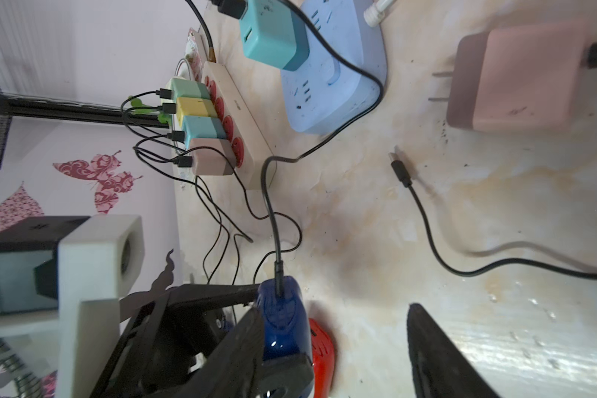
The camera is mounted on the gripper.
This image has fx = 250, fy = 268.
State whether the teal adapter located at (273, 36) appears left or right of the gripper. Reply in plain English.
The answer is left.
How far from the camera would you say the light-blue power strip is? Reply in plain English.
Looks like 7.1 inches.
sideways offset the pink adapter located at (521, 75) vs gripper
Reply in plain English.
Probably 3.1 inches right.
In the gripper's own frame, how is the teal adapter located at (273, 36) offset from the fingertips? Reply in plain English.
It's 1.8 inches left, 3.6 inches up and 5.7 inches forward.
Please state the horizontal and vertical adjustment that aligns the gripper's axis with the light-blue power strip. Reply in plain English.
Move 0.1 inches left and 3.0 inches up.
